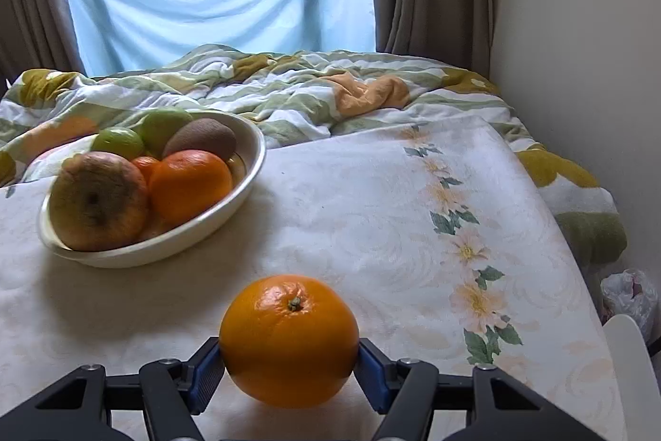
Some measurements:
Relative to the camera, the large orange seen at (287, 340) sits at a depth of 11.2 centimeters.
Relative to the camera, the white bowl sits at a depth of 26.3 centimeters.
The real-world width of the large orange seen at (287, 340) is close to 4.9 centimeters.
